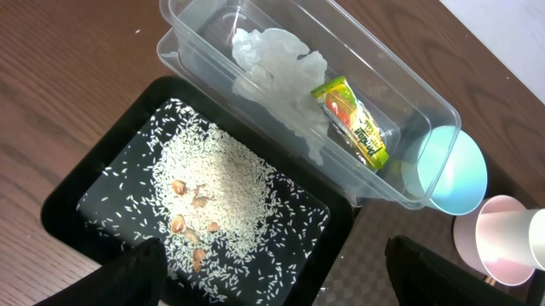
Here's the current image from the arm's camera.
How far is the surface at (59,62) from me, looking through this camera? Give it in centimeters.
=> 29.5
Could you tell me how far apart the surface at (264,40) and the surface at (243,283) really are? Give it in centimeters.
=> 28.5
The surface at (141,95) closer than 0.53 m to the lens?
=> yes
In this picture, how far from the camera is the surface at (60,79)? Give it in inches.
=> 11.5
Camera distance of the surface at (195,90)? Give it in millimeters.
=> 318
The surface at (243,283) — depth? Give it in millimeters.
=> 310
